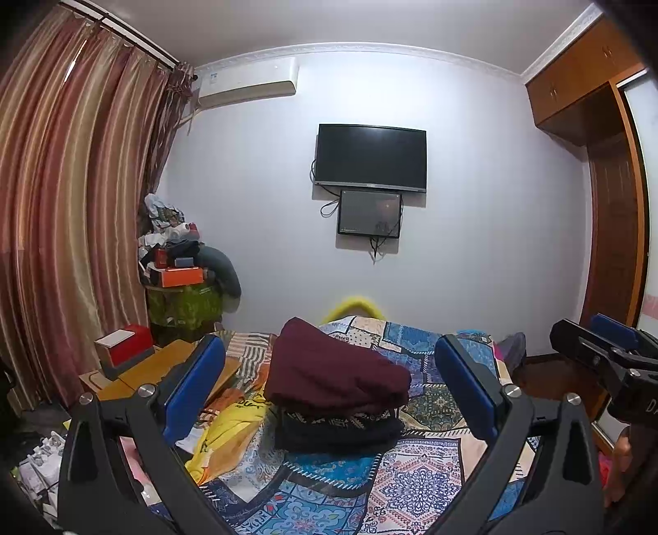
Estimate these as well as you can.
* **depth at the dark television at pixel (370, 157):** 151 cm
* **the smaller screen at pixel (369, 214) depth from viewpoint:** 155 cm
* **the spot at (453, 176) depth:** 150 cm
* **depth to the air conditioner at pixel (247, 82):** 144 cm
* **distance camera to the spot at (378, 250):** 164 cm
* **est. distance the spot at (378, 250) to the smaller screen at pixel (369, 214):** 25 cm
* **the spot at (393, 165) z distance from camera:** 149 cm
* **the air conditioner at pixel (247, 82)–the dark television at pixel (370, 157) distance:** 110 cm
